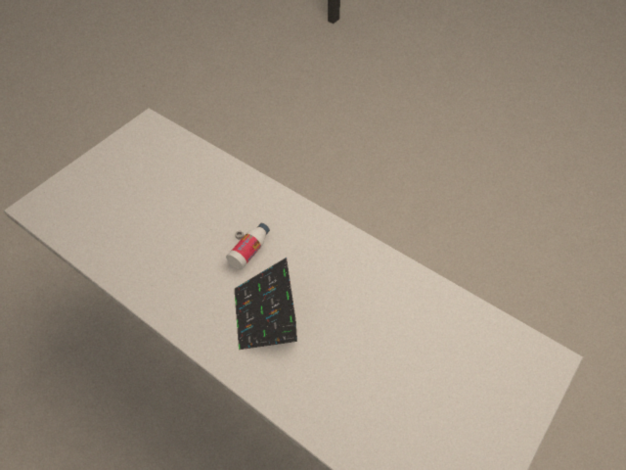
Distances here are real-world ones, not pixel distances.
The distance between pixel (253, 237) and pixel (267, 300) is 18.2 centimetres.
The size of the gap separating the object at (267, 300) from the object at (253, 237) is 4.0 centimetres.
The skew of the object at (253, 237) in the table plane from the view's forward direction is 33 deg.
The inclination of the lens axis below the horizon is 53 deg.
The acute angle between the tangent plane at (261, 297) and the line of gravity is 52 deg.
